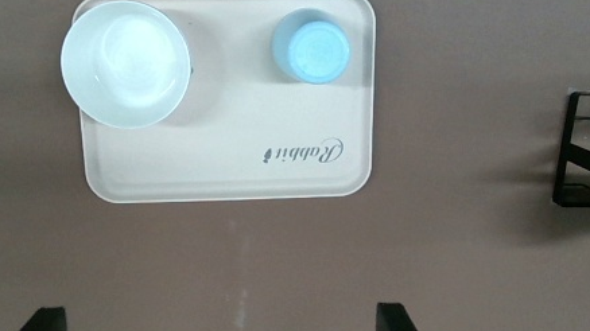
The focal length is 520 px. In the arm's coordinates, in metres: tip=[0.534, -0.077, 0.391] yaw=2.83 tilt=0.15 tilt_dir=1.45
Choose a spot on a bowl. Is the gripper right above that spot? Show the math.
Bowl: at (125, 57)
Going straight down, the gripper lands at: (236, 89)
Gap right in the picture ≈ -0.111 m
Gap up in the picture ≈ 0.038 m
Picture right, in the arm's axes = (cos(yaw), sin(yaw)) = (cos(2.83), sin(2.83)) = (-0.952, 0.307)
Picture up, in the arm's axes = (-sin(yaw), cos(yaw)) = (-0.307, -0.952)
Move = gap right · picture right + gap up · picture up = -0.111 · (-0.952, 0.307) + 0.038 · (-0.307, -0.952) = (0.094, -0.070) m
Goal = tip + move = (0.534, -0.077) + (0.094, -0.070) = (0.628, -0.147) m
Distance to move = √(0.094² + (-0.070)²) = 0.117 m
Lined up (within 0.02 m)? 0.117 ≥ 0.02, so no
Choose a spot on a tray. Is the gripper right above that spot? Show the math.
Tray: at (251, 132)
Going straight down, the gripper lands at: (236, 89)
Gap right in the picture ≈ 0.014 m
Gap up in the picture ≈ -0.048 m
Picture right, in the arm's axes = (cos(yaw), sin(yaw)) = (cos(2.83), sin(2.83)) = (-0.952, 0.307)
Picture up, in the arm's axes = (-sin(yaw), cos(yaw)) = (-0.307, -0.952)
Move = gap right · picture right + gap up · picture up = 0.014 · (-0.952, 0.307) + (-0.048) · (-0.307, -0.952) = (0.001, 0.050) m
Goal = tip + move = (0.534, -0.077) + (0.001, 0.050) = (0.535, -0.027) m
Distance to move = √(0.001² + 0.050²) = 0.050 m
Lined up (within 0.02 m)? 0.050 ≥ 0.02, so no
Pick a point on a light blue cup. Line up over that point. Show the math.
Light blue cup: at (311, 50)
Going straight down, the gripper lands at: (236, 89)
Gap right in the picture ≈ 0.067 m
Gap up in the picture ≈ 0.049 m
Picture right, in the arm's axes = (cos(yaw), sin(yaw)) = (cos(2.83), sin(2.83)) = (-0.952, 0.307)
Picture up, in the arm's axes = (-sin(yaw), cos(yaw)) = (-0.307, -0.952)
Move = gap right · picture right + gap up · picture up = 0.067 · (-0.952, 0.307) + 0.049 · (-0.307, -0.952) = (-0.079, -0.026) m
Goal = tip + move = (0.534, -0.077) + (-0.079, -0.026) = (0.455, -0.103) m
Distance to move = √((-0.079)² + (-0.026)²) = 0.083 m
Lined up before the move (within 0.02 m)? 0.083 ≥ 0.02, so no
